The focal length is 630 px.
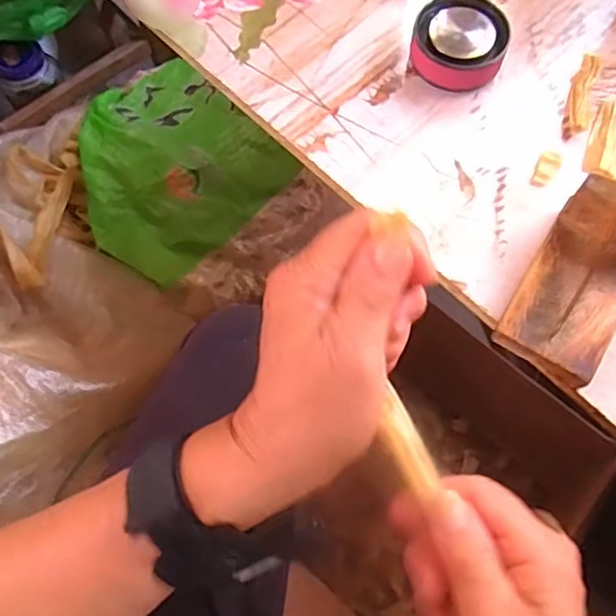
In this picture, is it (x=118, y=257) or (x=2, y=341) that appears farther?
(x=118, y=257)

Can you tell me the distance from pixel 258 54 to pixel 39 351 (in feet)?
1.28

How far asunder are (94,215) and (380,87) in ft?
1.31

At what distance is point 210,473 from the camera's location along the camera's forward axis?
25.6cm

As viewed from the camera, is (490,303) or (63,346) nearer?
(490,303)

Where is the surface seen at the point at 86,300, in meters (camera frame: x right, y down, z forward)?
(-0.250, -0.010, 0.728)

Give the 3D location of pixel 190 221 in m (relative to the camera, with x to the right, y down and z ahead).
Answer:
(-0.136, -0.100, 0.737)

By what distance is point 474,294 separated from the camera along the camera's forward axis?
1.321 ft

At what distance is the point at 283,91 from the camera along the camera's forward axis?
0.46 m

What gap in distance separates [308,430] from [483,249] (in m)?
0.22

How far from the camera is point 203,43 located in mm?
472

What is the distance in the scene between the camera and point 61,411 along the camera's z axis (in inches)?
23.72

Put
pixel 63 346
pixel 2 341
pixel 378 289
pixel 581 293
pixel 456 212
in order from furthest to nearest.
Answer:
pixel 63 346, pixel 2 341, pixel 456 212, pixel 581 293, pixel 378 289

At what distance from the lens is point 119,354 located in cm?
74.1

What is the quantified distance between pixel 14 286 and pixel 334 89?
1.501ft

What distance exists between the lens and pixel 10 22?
825 millimetres

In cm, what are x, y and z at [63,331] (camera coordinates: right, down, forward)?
(-27.4, 2.6, 72.8)

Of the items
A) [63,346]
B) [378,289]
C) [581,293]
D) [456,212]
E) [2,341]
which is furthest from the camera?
[63,346]

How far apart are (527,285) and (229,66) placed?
26.8 centimetres

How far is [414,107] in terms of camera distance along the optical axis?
0.45 m

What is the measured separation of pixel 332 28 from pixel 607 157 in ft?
0.74

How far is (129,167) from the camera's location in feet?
2.38

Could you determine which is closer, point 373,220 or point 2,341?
point 373,220
